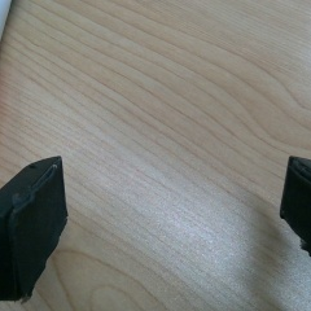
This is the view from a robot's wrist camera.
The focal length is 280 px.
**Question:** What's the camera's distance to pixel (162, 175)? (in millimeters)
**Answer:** 121 millimeters.

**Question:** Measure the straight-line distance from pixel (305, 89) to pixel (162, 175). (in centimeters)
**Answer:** 8.6 centimeters.

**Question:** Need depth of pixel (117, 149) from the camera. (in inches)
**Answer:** 5.0 inches.

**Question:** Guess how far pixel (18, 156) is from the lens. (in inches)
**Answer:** 4.9 inches.

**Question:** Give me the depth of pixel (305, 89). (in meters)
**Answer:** 0.143 meters.

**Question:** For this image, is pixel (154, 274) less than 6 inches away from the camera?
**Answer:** Yes.

